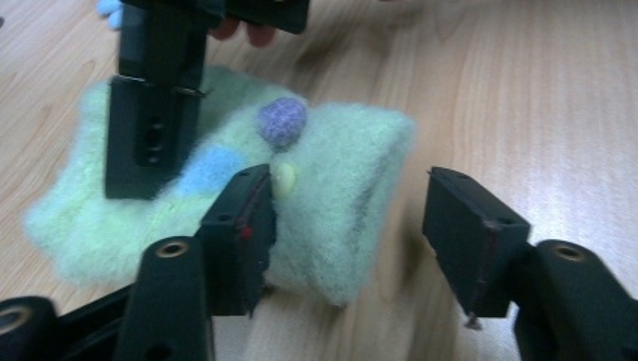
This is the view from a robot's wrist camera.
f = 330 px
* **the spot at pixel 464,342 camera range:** 0.093 m.
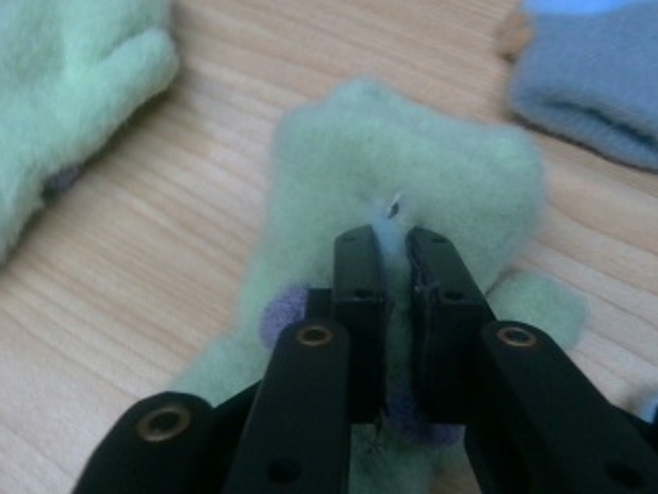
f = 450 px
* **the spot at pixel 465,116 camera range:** 0.143 m.
